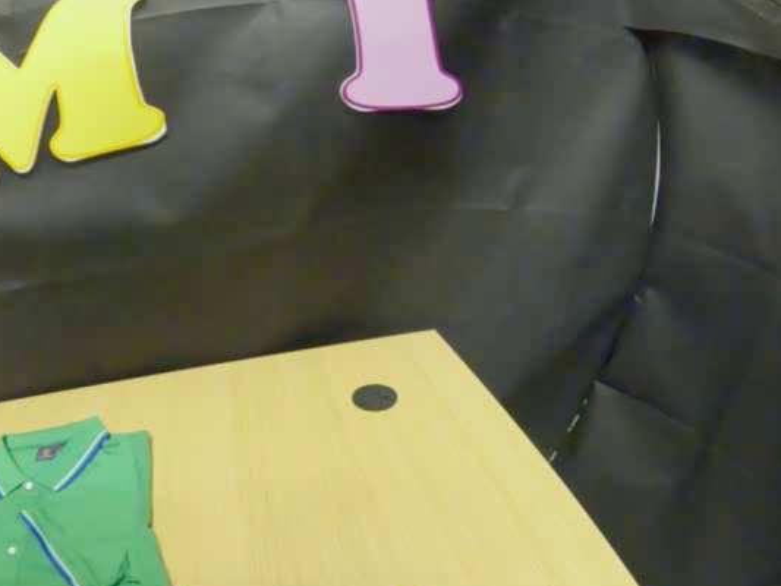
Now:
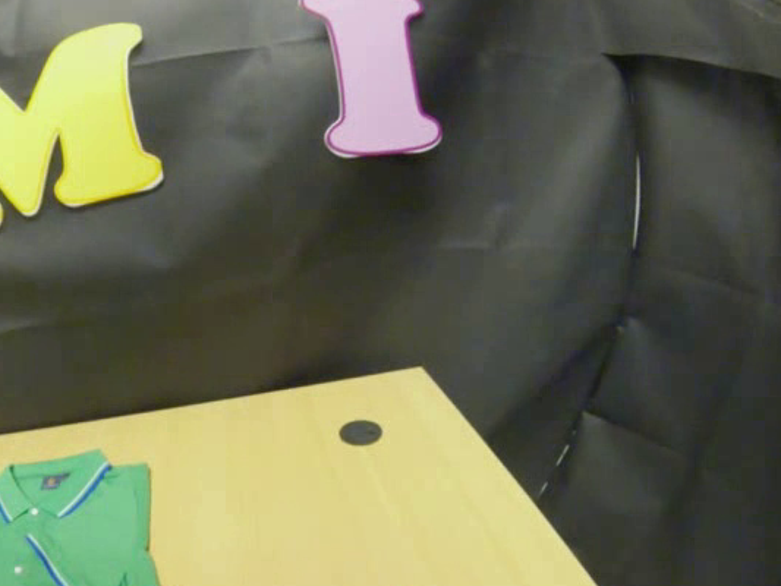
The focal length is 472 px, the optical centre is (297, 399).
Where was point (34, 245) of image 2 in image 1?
[28, 203]
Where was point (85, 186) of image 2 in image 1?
[83, 140]
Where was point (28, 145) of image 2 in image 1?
[23, 102]
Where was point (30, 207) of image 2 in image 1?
[23, 164]
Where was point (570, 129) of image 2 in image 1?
[591, 96]
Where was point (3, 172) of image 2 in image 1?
out of view
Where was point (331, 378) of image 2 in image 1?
[342, 340]
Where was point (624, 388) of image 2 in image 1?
[639, 360]
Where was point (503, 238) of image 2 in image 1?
[521, 200]
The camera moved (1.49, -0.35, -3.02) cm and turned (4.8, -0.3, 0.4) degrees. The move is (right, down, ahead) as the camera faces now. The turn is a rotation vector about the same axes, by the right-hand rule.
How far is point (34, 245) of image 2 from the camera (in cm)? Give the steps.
Same point in image 1: (28, 203)
Lens distortion: too large to triangulate
Depth ~ 54.3 cm
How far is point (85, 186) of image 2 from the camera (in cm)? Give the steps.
Same point in image 1: (83, 140)
Lens distortion: too large to triangulate
Depth ~ 51.4 cm
